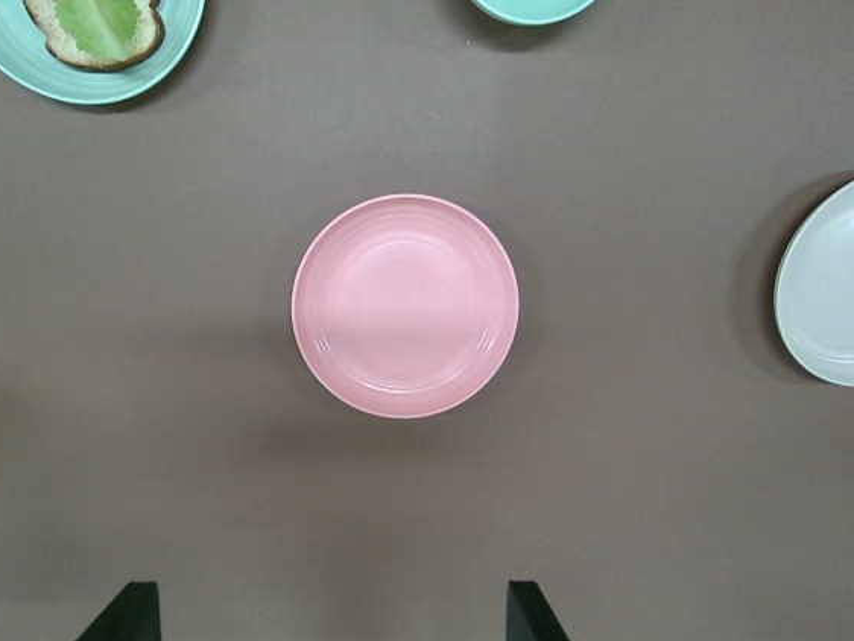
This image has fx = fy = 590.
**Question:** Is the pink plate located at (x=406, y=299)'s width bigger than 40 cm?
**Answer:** no

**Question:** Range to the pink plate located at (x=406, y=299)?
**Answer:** approximately 53.5 cm

